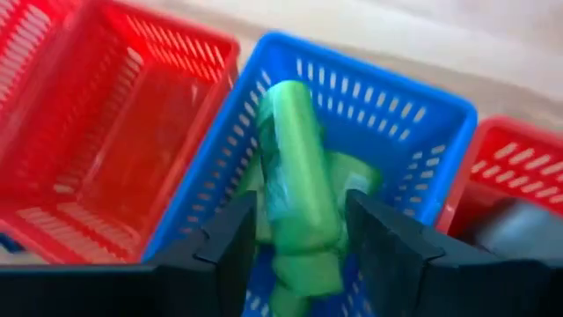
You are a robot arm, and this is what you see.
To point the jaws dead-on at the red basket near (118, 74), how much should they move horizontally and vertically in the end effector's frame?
Shift 13.4 cm left and 3.9 cm up.
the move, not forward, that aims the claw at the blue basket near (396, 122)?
Shift 5.5 cm right and 1.7 cm up.
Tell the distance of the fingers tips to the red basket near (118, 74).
Approximately 18.9 cm.
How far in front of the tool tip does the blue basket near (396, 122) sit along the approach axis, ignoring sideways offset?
Approx. 6.3 cm.
